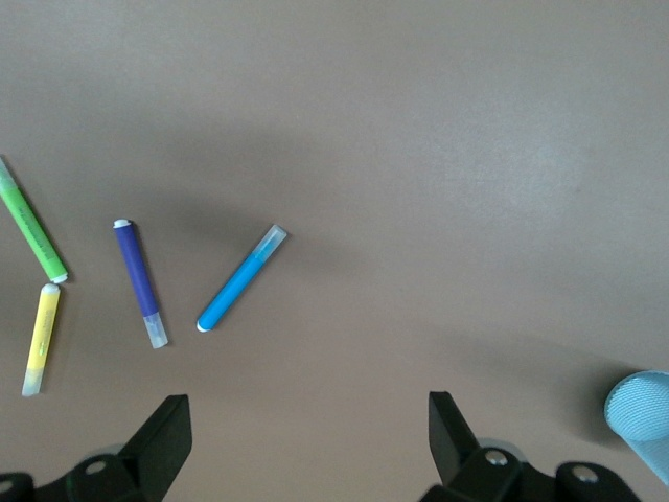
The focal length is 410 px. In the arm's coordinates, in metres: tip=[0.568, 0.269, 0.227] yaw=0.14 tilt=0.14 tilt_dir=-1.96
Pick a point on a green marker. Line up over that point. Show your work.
Green marker: at (10, 192)
Where the gripper would land: (340, 257)
Error right in the picture ≈ -0.310 m
Error up in the picture ≈ 0.065 m
Picture right, in the arm's axes = (cos(yaw), sin(yaw)) = (cos(0.14), sin(0.14)) = (0.990, 0.140)
Picture up, in the arm's axes = (-sin(yaw), cos(yaw)) = (-0.140, 0.990)
Move = error right * picture right + error up * picture up = -0.310 * (0.990, 0.140) + 0.065 * (-0.140, 0.990) = (-0.316, 0.021) m
New position = tip + move = (0.568, 0.269) + (-0.316, 0.021) = (0.252, 0.290) m
Length of the move = sqrt((-0.316)^2 + 0.021^2) = 0.317 m
Lined up before moving (within 0.02 m)? 0.317 >= 0.02, so no
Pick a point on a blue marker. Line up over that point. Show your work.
Blue marker: at (252, 266)
Where the gripper would land: (340, 257)
Error right in the picture ≈ -0.084 m
Error up in the picture ≈ -0.006 m
Picture right, in the arm's axes = (cos(yaw), sin(yaw)) = (cos(0.14), sin(0.14)) = (0.990, 0.140)
Picture up, in the arm's axes = (-sin(yaw), cos(yaw)) = (-0.140, 0.990)
Move = error right * picture right + error up * picture up = -0.084 * (0.990, 0.140) + (-0.006) * (-0.140, 0.990) = (-0.082, -0.018) m
New position = tip + move = (0.568, 0.269) + (-0.082, -0.018) = (0.486, 0.251) m
Length of the move = sqrt((-0.082)^2 + (-0.018)^2) = 0.084 m
Lined up before moving (within 0.02 m)? 0.084 >= 0.02, so no
